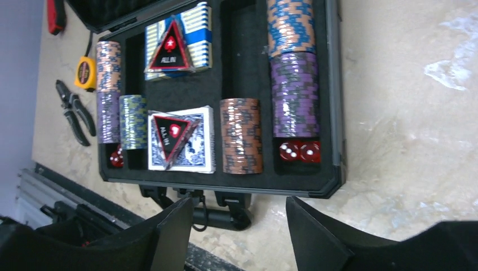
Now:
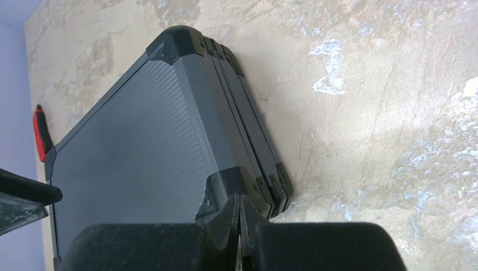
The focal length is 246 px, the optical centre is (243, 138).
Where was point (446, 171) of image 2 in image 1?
out of view
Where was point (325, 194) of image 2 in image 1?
[379, 191]
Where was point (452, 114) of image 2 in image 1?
out of view
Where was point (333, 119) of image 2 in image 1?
[431, 116]
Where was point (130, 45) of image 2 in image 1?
out of view
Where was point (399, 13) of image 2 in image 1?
out of view
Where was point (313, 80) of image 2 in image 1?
[428, 60]
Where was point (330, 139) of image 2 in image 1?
[414, 136]
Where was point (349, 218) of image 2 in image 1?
[396, 225]
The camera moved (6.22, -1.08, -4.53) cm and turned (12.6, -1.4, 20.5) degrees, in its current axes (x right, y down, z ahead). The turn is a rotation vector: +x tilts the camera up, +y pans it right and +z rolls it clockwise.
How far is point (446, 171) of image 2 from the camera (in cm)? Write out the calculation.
In image 1: out of view, so can't triangulate
Depth by eye ≈ 20.3 cm
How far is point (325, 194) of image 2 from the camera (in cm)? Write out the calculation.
In image 1: (379, 191)
Lens distortion: small
With the camera's turn undone = (379, 191) rotated by (-12.6, 1.4, -20.5) degrees = (415, 194)
Shift in x = 415 − 325 = 90 px
Pixels from centre = 415 − 243 = 172 px
Depth = (focal length × move right − pixels from centre × move ahead) / shift = (246 × 6.22 − 172 × (-4.53)) / 90 = (1530.12 − (-779.16)) / 90 = 2309.28 / 90 = 25.7 cm
